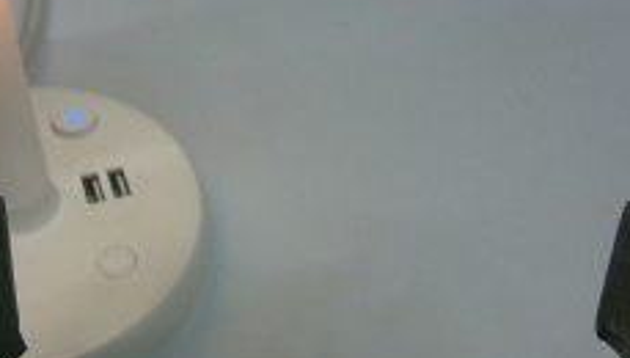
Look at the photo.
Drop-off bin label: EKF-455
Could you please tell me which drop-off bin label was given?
EKF-455
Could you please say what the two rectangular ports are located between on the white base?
The two round buttons
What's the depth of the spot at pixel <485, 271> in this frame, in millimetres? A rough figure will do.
approx. 236 mm
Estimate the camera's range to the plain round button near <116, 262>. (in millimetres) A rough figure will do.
approx. 174 mm
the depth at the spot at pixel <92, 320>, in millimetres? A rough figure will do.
approx. 161 mm
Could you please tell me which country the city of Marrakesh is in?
Marrakesh is in Morocco.
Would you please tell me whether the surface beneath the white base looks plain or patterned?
Plain
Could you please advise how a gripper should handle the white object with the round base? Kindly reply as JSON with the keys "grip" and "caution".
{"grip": "hold the upright post gently and keep the base level", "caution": "avoid pressing the buttons or pulling on any attached cable"}
